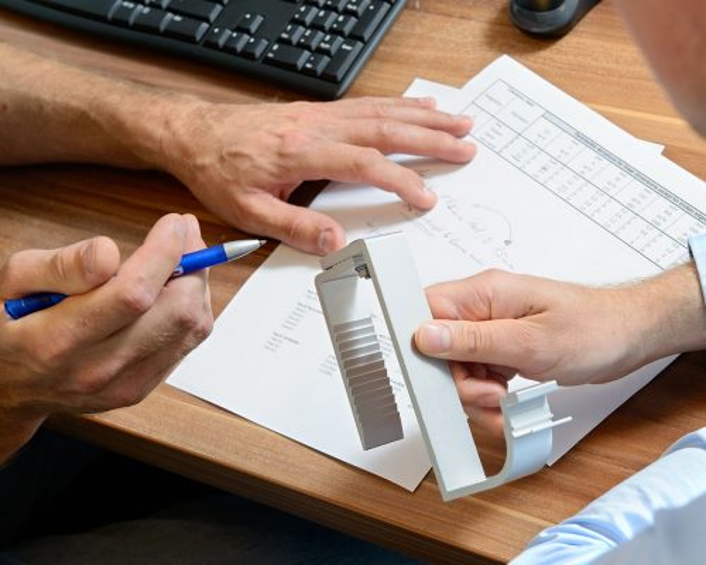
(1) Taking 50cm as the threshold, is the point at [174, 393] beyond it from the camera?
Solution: yes
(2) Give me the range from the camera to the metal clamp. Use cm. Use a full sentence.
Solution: Measured from the camera, the metal clamp is 85.7cm away.
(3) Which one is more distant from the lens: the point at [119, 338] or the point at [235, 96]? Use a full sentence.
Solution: Of the two, the point at [119, 338] and the point at [235, 96], the farther is the point at [235, 96].
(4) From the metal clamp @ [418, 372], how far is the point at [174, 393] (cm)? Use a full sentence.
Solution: The direct distance between the metal clamp @ [418, 372] and the point at [174, 393] works out to 18.1cm.
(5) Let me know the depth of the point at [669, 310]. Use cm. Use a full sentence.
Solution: Measured from the camera, the point at [669, 310] is 93.8cm away.
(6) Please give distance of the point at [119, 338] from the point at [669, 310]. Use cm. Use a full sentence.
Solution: Going straight from the point at [119, 338] to the point at [669, 310] covers 31.0cm.
